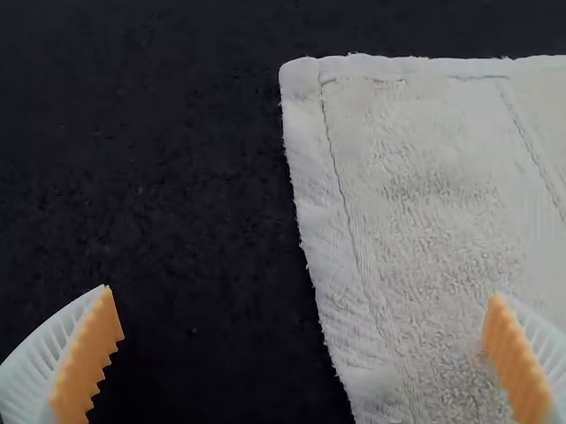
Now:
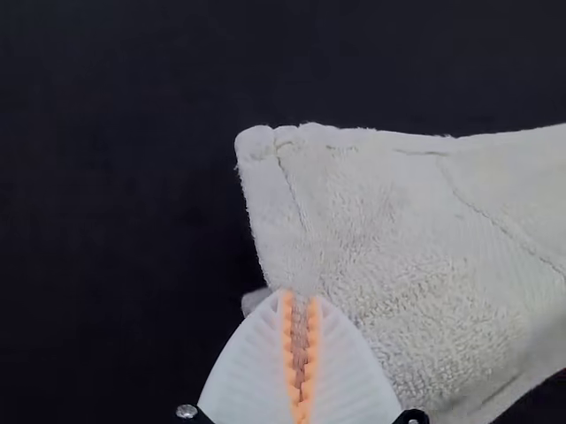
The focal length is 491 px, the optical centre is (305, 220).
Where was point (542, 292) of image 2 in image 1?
out of view
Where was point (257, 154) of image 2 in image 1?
moved
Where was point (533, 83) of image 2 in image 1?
out of view
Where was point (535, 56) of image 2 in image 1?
out of view
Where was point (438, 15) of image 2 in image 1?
out of view
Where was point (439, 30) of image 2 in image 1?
out of view
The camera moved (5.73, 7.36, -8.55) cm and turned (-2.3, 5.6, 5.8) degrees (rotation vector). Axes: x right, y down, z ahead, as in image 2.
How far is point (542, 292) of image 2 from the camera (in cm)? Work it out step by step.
Match in image 1: out of view, so can't triangulate
Estimated depth ≈ 14.2 cm
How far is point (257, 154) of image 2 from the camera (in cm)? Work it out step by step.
Match in image 1: it moved, so can't triangulate
Estimated depth ≈ 15.1 cm
